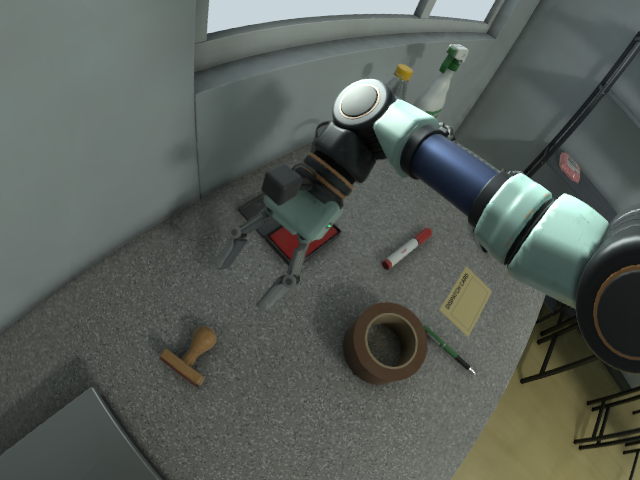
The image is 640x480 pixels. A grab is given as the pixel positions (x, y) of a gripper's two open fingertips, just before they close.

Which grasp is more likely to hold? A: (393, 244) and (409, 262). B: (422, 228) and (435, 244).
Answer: A

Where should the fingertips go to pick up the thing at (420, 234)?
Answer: [[400, 241], [413, 257]]

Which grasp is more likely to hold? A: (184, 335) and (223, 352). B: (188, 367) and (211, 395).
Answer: A

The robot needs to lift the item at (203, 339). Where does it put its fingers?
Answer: [[178, 380], [204, 324]]

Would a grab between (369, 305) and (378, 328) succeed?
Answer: Yes

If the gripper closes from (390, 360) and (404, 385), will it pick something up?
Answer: Yes

